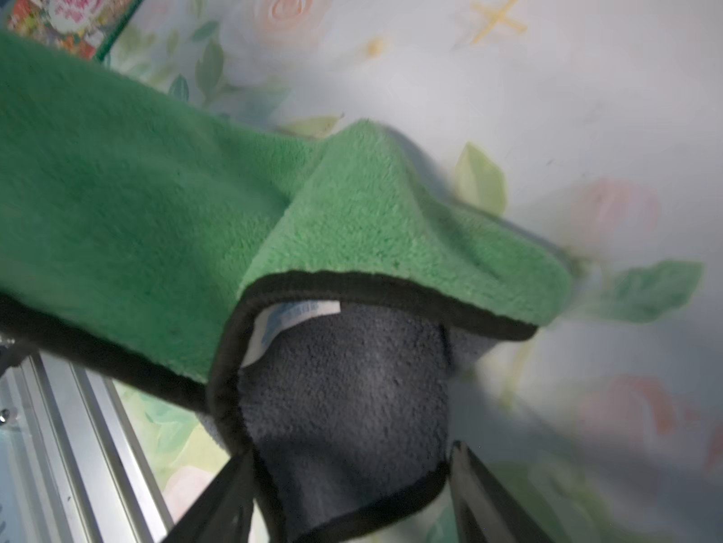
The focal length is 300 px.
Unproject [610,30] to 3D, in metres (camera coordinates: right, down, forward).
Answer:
(0.108, -0.098, 0.143)

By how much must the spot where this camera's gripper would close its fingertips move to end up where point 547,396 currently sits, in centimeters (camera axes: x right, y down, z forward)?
(7.4, -1.0, 2.3)

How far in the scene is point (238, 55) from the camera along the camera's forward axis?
21.1 cm

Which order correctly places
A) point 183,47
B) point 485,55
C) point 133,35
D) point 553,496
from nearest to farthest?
point 553,496 < point 485,55 < point 183,47 < point 133,35

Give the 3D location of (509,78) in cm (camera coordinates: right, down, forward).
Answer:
(6.9, -8.5, 15.1)

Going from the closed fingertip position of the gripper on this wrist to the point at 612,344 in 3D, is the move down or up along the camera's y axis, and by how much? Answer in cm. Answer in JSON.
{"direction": "up", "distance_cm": 2.9}

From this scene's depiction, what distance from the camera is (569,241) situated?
0.127 meters

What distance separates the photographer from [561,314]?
12.2cm

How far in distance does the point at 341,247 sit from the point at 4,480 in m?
0.279

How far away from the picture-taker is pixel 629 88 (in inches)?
5.33

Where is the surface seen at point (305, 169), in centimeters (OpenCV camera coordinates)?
(-2.8, -4.7, 15.1)

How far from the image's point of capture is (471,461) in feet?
0.274

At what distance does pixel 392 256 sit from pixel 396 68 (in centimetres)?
12.7

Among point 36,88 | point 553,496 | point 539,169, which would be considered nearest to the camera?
point 36,88

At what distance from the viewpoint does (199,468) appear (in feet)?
0.485

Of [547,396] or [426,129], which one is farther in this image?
[426,129]

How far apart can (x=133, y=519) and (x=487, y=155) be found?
0.248 metres

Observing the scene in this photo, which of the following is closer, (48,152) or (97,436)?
(48,152)

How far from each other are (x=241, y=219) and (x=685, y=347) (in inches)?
6.28

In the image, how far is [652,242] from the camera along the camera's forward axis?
120mm

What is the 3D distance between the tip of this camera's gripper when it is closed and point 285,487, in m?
0.023

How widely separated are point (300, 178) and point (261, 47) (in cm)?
12.0

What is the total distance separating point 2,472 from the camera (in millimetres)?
182

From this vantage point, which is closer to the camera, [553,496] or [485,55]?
[553,496]

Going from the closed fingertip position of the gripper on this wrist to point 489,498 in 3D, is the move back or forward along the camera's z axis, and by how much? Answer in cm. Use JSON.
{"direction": "back", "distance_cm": 2.3}

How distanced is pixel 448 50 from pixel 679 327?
14.9cm

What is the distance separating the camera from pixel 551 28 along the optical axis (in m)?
0.151
